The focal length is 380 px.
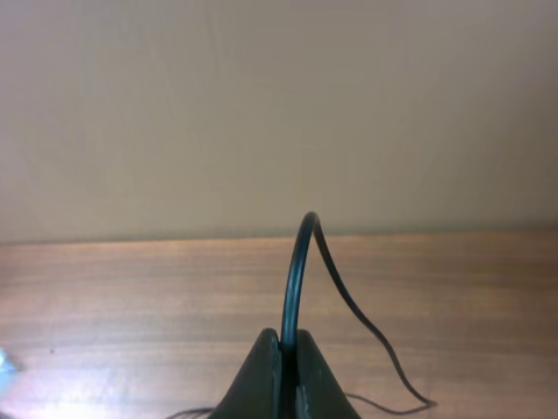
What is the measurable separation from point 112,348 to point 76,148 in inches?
13.98

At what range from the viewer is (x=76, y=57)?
563 mm

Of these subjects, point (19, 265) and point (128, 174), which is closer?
point (128, 174)

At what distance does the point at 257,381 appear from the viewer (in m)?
0.066

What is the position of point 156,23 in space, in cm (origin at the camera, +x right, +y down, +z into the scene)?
(-16.9, -25.6, 52.1)

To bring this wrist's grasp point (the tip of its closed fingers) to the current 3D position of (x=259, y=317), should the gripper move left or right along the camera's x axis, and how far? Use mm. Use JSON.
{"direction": "left", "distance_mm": 34}

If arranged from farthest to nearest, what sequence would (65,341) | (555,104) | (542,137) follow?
1. (65,341)
2. (542,137)
3. (555,104)

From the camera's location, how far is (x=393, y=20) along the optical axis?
0.494 m

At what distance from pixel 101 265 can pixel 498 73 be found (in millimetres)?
789

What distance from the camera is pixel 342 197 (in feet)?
2.325

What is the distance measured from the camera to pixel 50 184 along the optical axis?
74.3 cm

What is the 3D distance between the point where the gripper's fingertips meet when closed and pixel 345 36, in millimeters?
507

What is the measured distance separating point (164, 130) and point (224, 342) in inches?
14.41

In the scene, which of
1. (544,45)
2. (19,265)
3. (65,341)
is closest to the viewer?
(544,45)

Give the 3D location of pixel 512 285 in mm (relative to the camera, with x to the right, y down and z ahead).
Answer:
(394, 129, 625)

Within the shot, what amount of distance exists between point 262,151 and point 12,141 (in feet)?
1.471

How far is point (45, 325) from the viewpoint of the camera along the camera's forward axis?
2.261 ft

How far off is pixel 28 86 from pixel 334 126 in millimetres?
492

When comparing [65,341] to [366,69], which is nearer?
[366,69]

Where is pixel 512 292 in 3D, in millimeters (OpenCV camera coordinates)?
(389, 139, 616)

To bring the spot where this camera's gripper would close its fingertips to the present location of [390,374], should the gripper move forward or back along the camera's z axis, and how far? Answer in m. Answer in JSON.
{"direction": "forward", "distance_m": 0.450}

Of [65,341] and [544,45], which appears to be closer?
[544,45]

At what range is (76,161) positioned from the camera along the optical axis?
698 mm

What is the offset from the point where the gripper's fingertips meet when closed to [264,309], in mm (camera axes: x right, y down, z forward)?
(-26, 138, 560)

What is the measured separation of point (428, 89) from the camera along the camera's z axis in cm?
55.5

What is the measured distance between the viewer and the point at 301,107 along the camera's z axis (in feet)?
1.942

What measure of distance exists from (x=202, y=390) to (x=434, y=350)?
35.2cm
